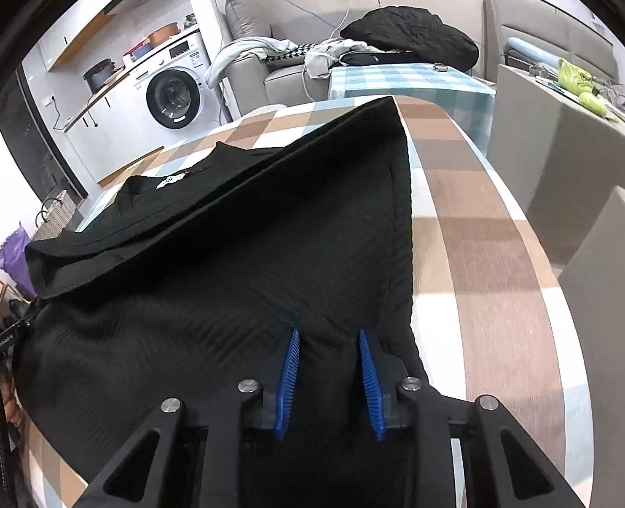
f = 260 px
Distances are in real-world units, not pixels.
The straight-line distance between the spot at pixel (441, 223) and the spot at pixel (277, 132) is 0.288 m.
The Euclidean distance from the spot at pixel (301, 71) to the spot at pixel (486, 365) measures 1.606 m.
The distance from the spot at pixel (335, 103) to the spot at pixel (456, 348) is 0.426 m.
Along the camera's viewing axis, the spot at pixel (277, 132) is 0.360 m out.
